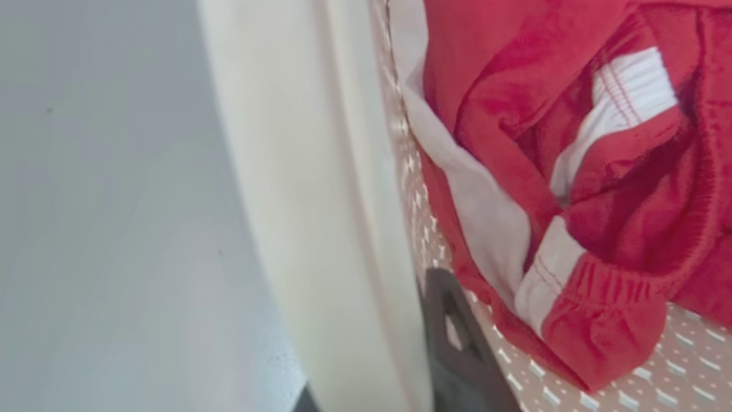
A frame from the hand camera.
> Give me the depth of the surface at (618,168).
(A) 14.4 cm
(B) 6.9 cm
(A)
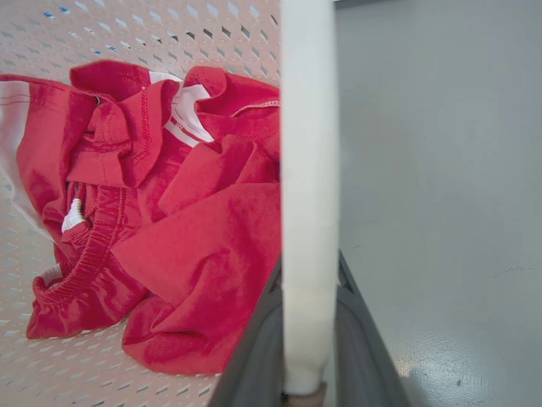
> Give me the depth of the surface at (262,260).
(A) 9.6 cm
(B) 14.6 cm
(B)
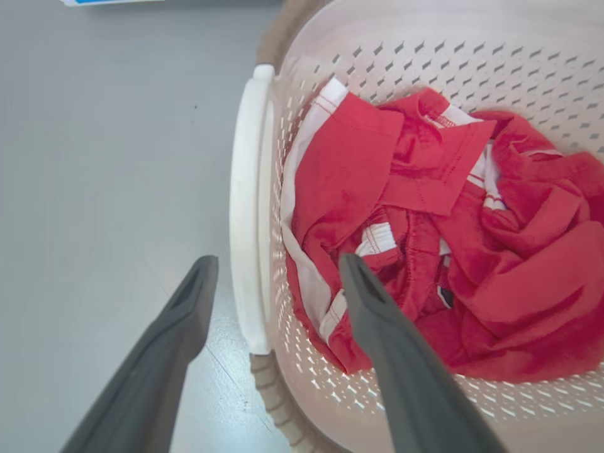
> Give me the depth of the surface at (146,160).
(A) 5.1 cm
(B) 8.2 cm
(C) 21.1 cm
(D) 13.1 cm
(C)
